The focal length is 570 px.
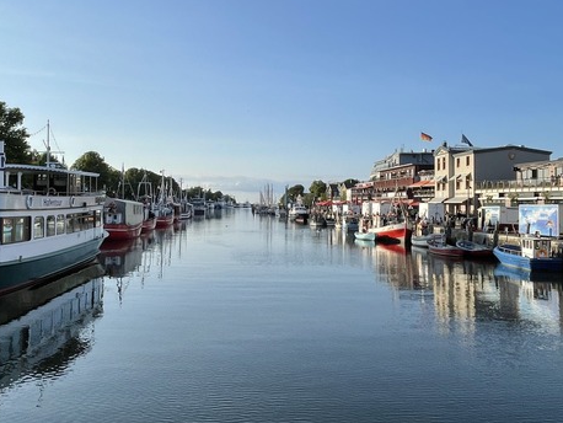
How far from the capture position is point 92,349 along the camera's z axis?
21171 mm

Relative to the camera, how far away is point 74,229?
4156 cm

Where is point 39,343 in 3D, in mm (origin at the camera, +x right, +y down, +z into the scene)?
(-9460, 5181, 21714)

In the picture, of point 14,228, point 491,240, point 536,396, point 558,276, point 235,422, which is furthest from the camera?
point 491,240

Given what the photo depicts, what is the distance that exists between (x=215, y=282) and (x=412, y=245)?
127 ft

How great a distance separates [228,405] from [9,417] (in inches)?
225

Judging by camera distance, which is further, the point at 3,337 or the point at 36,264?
the point at 36,264

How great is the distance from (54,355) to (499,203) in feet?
218

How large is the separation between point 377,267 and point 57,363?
3697 centimetres

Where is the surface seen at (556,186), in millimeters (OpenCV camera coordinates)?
(31205, -2964, 67877)

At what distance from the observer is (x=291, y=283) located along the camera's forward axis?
133 feet

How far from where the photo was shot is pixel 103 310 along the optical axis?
95.5 ft

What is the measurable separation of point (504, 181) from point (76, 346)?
69.7m

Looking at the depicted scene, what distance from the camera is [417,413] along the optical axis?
1559 cm

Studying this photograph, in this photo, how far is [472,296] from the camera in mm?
35927

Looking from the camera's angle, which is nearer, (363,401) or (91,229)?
(363,401)

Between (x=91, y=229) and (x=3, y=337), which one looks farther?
(x=91, y=229)

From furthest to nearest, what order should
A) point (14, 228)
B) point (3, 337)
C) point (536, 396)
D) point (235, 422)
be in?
point (14, 228) > point (3, 337) > point (536, 396) > point (235, 422)

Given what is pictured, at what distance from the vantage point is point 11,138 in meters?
70.5

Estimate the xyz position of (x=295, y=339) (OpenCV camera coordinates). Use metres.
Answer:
(0.53, 5.18, 23.32)

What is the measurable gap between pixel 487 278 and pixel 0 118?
198 feet

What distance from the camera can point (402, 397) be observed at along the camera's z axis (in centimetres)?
1680

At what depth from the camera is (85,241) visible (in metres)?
43.3
